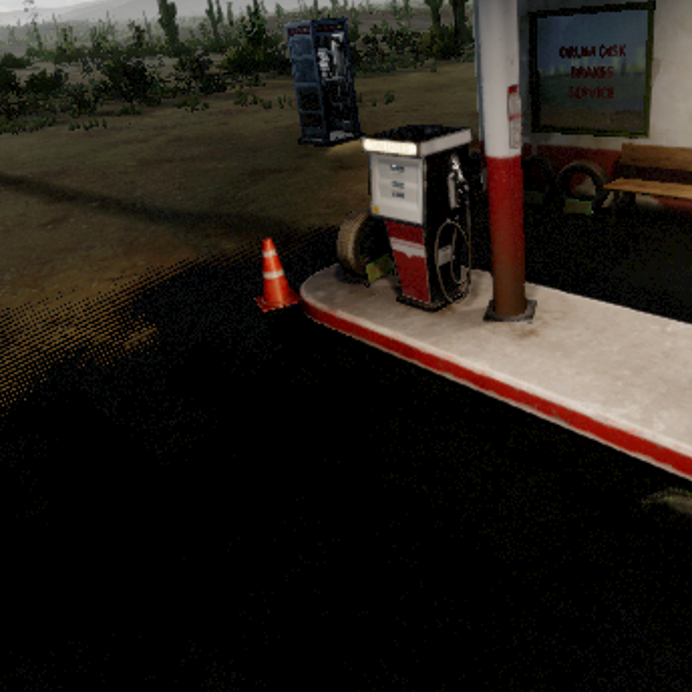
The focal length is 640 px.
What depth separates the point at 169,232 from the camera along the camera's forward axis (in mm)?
9581

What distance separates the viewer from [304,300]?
634 cm

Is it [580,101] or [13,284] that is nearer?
[580,101]

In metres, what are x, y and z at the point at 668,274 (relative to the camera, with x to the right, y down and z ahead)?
(3.24, -0.73, 6.11)

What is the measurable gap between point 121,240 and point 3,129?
51.1ft

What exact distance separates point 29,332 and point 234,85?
2577 centimetres

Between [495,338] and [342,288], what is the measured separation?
1.88m

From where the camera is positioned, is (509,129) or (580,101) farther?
(580,101)

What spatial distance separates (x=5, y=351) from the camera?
22.0 ft

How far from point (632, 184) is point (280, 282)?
4.41 meters

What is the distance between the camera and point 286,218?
377 inches

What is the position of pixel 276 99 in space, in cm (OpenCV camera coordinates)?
(-264, -968, 2439)

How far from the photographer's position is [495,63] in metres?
4.36

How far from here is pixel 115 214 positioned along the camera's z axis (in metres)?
11.1

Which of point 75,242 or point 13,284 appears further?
point 75,242

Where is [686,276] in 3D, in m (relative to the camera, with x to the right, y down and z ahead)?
(3.37, -0.70, 6.01)

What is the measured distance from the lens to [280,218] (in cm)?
961

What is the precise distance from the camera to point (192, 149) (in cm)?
1578

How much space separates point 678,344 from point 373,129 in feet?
41.9

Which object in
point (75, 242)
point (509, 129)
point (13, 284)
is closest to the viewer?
point (509, 129)

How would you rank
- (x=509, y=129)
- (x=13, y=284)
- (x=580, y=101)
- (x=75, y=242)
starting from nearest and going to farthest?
(x=509, y=129) < (x=580, y=101) < (x=13, y=284) < (x=75, y=242)

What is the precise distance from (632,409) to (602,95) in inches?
209

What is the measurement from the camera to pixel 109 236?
389 inches
